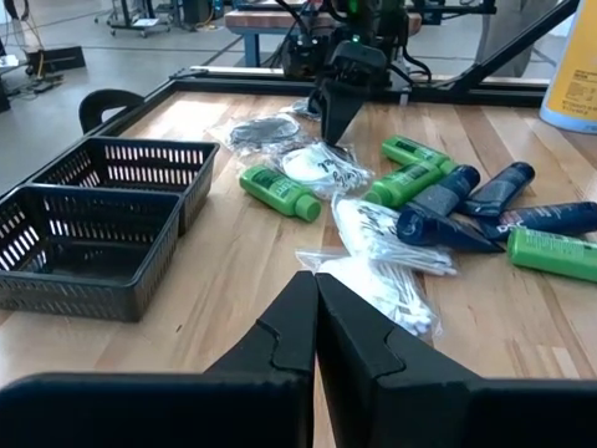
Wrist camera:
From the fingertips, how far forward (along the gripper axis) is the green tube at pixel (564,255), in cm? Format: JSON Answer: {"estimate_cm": 20.4}
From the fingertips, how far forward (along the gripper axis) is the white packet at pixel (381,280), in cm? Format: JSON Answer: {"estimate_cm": 17.8}
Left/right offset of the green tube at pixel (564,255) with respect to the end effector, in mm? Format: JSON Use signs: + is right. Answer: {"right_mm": 226}
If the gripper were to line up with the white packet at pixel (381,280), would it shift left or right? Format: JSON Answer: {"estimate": "right"}
